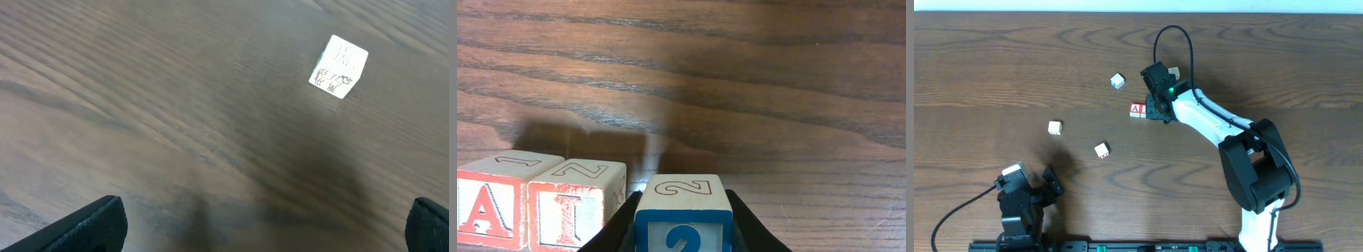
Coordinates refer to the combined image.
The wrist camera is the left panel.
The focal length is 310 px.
The gripper's remaining advance to be level with the pale cube seen at (x=339, y=66) is 13.6 cm.
Seen from the wrist camera, the pale cube seen at (x=339, y=66) is offset from the fingertips by 5.4 cm to the right.
